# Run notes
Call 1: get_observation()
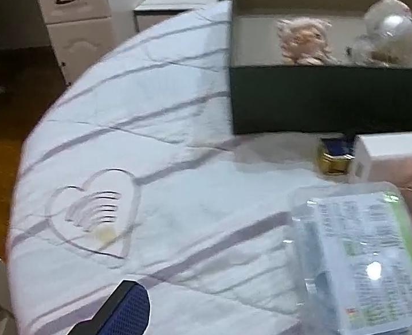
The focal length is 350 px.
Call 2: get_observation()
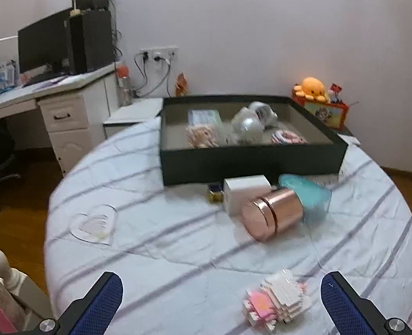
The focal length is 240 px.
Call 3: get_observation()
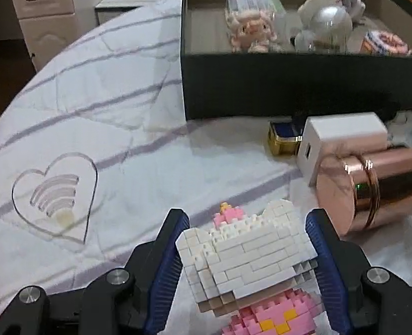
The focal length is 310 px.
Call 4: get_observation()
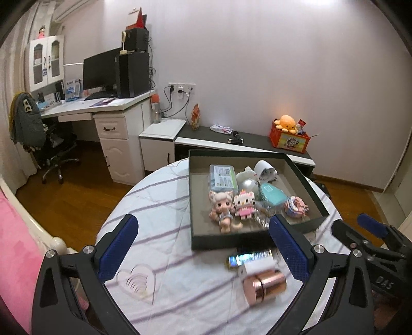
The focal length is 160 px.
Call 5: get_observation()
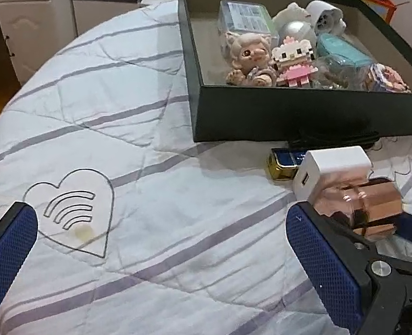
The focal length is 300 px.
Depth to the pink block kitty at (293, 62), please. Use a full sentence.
The camera sees the pink block kitty at (293, 62) at a depth of 272 mm.
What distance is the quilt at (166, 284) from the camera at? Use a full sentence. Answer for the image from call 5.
From the look of it, the quilt at (166, 284) is 167 mm from the camera.
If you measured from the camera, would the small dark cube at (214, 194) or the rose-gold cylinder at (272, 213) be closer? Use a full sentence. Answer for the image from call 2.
Measured from the camera, the closer of the small dark cube at (214, 194) and the rose-gold cylinder at (272, 213) is the rose-gold cylinder.
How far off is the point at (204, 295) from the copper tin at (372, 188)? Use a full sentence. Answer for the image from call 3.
From the copper tin at (372, 188) to the point at (204, 295) it is 100 mm.
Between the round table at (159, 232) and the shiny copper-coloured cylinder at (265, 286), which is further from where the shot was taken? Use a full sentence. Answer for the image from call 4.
In terms of distance to the camera, between the shiny copper-coloured cylinder at (265, 286) and the round table at (159, 232) the larger belongs to the round table.
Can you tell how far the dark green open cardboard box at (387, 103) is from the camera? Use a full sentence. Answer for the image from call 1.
Relative to the camera, the dark green open cardboard box at (387, 103) sits at a depth of 213 mm.
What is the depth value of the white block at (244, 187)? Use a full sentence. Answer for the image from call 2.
The distance between the lens and the white block at (244, 187) is 264 mm.
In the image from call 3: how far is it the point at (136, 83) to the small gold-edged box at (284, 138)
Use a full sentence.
The Euclidean distance from the point at (136, 83) to the small gold-edged box at (284, 138) measures 135 mm.
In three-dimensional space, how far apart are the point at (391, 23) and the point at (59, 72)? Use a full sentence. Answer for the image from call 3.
The 3D distance between the point at (391, 23) and the point at (59, 72) comes to 410 mm.
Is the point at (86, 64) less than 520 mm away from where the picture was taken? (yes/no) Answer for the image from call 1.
No.
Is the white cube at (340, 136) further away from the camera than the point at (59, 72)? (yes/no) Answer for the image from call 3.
No.
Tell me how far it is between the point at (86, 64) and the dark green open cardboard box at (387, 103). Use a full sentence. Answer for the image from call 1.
The estimated distance from the dark green open cardboard box at (387, 103) to the point at (86, 64) is 1227 mm.
